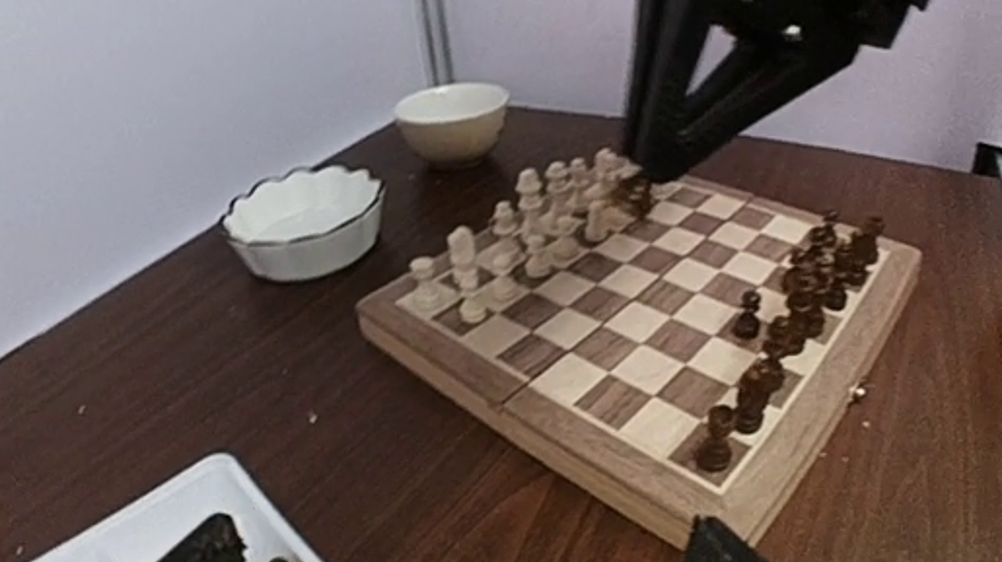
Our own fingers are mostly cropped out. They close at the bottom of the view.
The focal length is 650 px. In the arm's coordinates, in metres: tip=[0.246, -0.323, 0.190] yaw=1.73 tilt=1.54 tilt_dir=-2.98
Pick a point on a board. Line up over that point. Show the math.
Board: at (598, 368)
Where the gripper would land: below the image
Offset right in the image ≈ 0.057 m
Offset up in the image ≈ 0.214 m
Image right, in the arm's axes = (cos(yaw), sin(yaw)) = (cos(1.73), sin(1.73)) = (-0.159, 0.987)
Image up, in the arm's axes = (-sin(yaw), cos(yaw)) = (-0.987, -0.159)
Move = offset right × image right + offset up × image up = 0.057 × (-0.159, 0.987) + 0.214 × (-0.987, -0.159) = (-0.220, 0.022) m
Goal = tip + move = (0.246, -0.323) + (-0.220, 0.022) = (0.026, -0.301) m
Length of the move = √((-0.220)² + 0.022²) = 0.221 m
Already lined up (within 0.02 m)? 0.221 ≥ 0.02, so no
